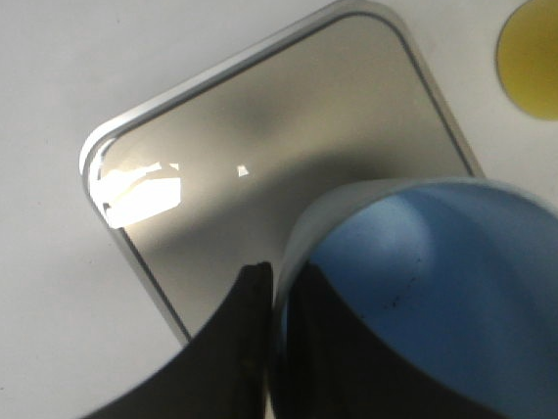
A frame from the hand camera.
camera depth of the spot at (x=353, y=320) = 93 millimeters.
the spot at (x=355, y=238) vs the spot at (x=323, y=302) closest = The spot at (x=323, y=302).
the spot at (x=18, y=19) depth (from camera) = 199 millimeters.
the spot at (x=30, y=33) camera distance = 200 millimeters.
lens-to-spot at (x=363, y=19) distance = 185 millimeters.
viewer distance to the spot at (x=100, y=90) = 206 millimeters.
